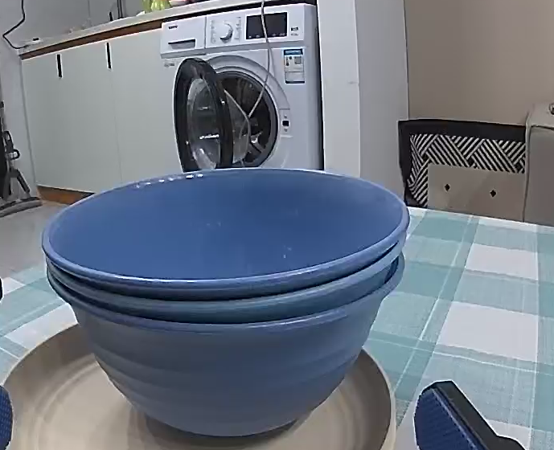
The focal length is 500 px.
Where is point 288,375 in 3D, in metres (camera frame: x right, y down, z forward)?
(0.005, 0.056, 0.179)

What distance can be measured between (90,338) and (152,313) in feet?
0.163

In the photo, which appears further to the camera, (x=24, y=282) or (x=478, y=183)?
(x=478, y=183)

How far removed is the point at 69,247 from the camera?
218 millimetres

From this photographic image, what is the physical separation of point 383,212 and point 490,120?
1.751m

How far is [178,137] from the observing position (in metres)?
1.778

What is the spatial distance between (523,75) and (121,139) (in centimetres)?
172.2

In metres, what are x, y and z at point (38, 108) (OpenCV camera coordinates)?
(-1.272, -0.653, 2.404)

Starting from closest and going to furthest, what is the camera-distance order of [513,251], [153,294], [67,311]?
1. [153,294]
2. [67,311]
3. [513,251]

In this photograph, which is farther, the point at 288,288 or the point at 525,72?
the point at 525,72

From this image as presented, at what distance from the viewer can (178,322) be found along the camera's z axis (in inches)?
6.18

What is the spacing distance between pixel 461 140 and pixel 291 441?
5.876ft

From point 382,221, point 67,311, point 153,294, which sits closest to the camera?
point 153,294

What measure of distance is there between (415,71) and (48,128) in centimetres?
185.9

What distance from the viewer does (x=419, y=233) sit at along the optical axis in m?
0.559

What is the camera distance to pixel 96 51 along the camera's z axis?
81.05 inches

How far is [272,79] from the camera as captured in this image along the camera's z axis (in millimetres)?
1546

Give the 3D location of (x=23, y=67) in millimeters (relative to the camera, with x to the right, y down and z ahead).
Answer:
(-1377, -902, 2381)

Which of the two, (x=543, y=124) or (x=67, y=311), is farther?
(x=543, y=124)

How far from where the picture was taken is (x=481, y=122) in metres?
1.754

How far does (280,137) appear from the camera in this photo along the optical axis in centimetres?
160.3

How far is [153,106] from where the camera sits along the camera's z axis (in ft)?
6.497

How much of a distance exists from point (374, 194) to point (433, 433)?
16.1cm
